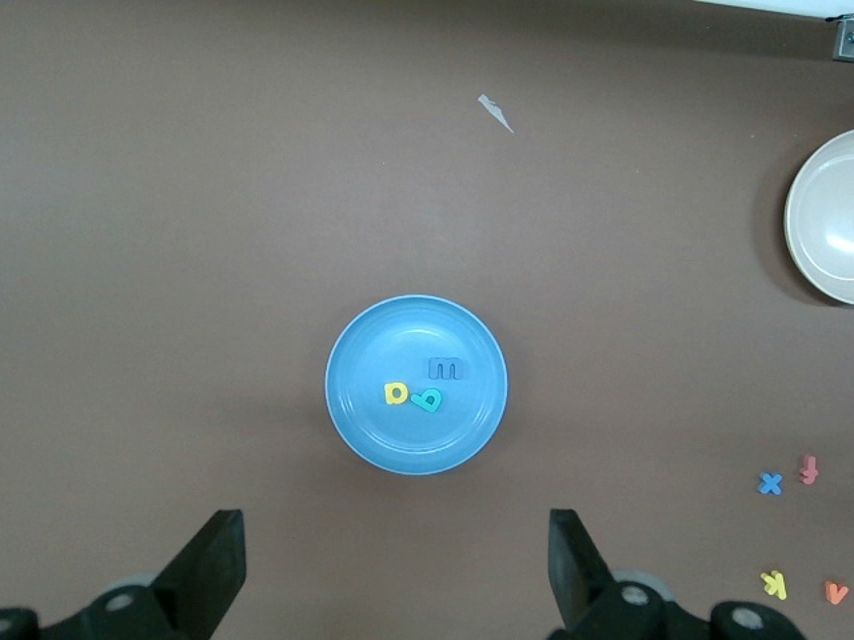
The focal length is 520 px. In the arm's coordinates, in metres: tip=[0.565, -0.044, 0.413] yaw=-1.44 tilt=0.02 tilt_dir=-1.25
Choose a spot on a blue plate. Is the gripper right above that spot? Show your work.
Blue plate: at (416, 370)
Where the gripper would land: (413, 350)
Offset right in the picture ≈ 0.003 m
Offset up in the picture ≈ -0.022 m
Picture right, in the arm's axes = (cos(yaw), sin(yaw)) = (cos(-1.44), sin(-1.44)) = (0.130, -0.991)
Picture up, in the arm's axes = (-sin(yaw), cos(yaw)) = (0.991, 0.130)
Move = offset right × picture right + offset up × picture up = 0.003 × (0.130, -0.991) + (-0.022) × (0.991, 0.130) = (-0.021, -0.006) m
Target = tip + move = (0.565, -0.044) + (-0.021, -0.006) = (0.544, -0.050) m
Distance to move = √((-0.021)² + (-0.006)²) = 0.022 m
Lined up (within 0.02 m)? 0.022 ≥ 0.02, so no
